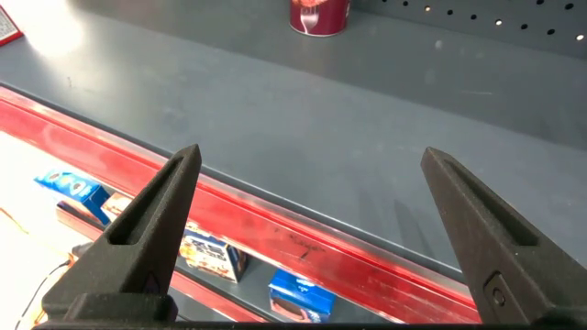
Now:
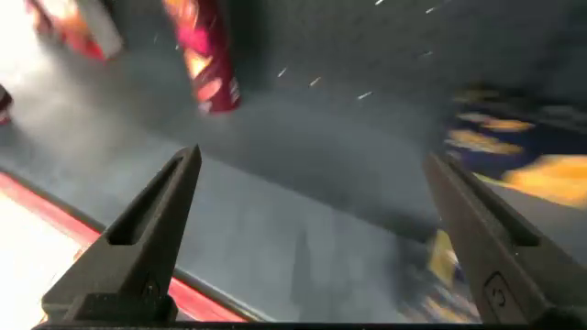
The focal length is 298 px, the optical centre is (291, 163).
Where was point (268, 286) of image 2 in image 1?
hidden
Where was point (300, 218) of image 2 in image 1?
[491, 153]
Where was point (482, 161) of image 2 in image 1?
out of view
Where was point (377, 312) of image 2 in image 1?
out of view
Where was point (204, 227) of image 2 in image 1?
[357, 168]
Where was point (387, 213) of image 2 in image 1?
out of view
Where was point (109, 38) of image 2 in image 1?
out of view
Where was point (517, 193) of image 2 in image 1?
out of view
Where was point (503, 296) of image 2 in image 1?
on the gripper
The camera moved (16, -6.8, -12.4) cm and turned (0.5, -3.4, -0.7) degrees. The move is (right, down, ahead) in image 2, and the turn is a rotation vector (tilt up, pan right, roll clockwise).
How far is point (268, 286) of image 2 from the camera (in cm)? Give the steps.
Same point in image 1: hidden, so can't triangulate
Depth by eye ≈ 29.9 cm
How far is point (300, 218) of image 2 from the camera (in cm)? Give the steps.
Same point in image 1: (491, 153)
Lens distortion: small
Without the rotation = (491, 153) rotated by (-0.5, 3.4, 0.7) degrees = (518, 158)
Disparity in x = 518 − 300 = 218 px
Pixels from centre = 518 − 291 = 227 px
Depth = (focal length × move right − pixels from centre × move ahead) ÷ disparity = (298 × 16 − 227 × (-12.4)) ÷ 218 = (4768 − (-2814.8)) ÷ 218 = 7582.8 ÷ 218 = 34.8 cm
